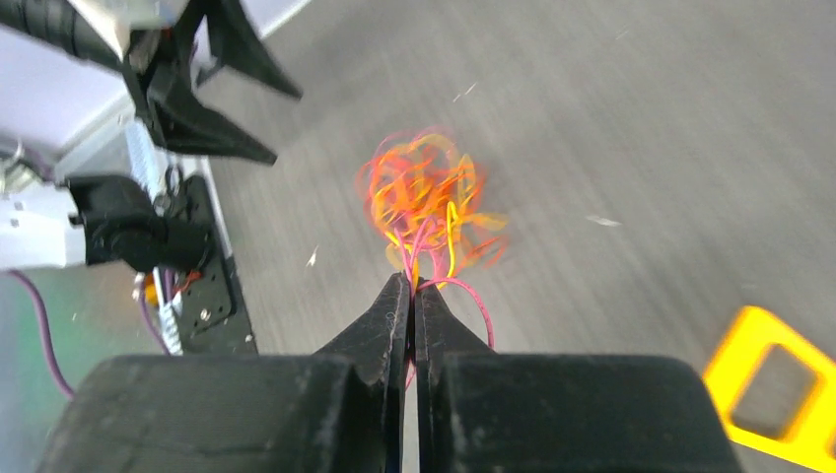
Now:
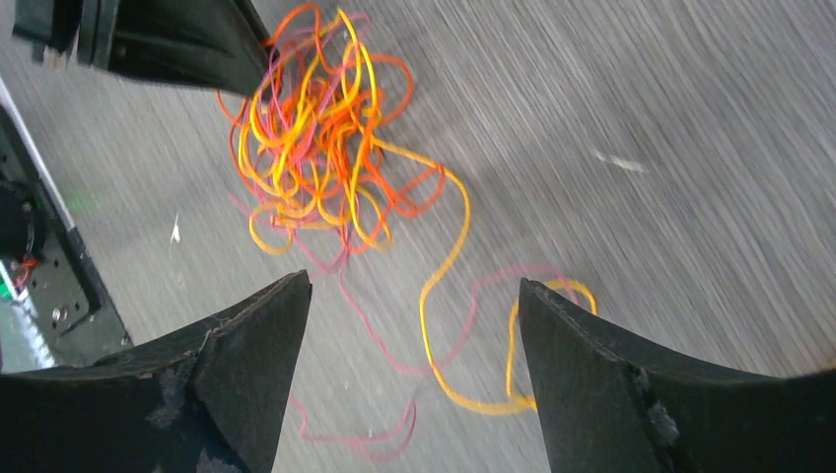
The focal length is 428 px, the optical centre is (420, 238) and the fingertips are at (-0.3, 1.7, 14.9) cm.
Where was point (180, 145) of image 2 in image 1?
[330, 204]
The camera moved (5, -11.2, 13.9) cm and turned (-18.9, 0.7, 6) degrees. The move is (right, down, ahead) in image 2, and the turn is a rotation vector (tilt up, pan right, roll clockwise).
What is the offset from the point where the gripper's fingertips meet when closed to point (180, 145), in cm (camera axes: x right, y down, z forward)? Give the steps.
Match in image 1: (330, 204)
Lens distortion: small
With the camera's turn undone = (330, 204) rotated by (18.9, -0.7, -6) degrees = (306, 64)
Shift in x = 306 - 180 = 126 px
Pixels from centre = 306 - 420 = -114 px
Depth = (focal length * move right - pixels from centre * move ahead) / shift = (428 * 5 - (-114) * 13.9) / 126 = (2140 - (-1584.6)) / 126 = 3724.6 / 126 = 29.6 cm
Right of the camera ~ -16.8 cm
Down from the camera ~ -6.5 cm
From the fingertips = (right, down, depth) - fingertips = (-16.8, -6.5, 29.6) - (-0.3, 1.7, 14.9) = (-16.5, -8.2, 14.7) cm
If I closed now, would that point be between the fingertips? no
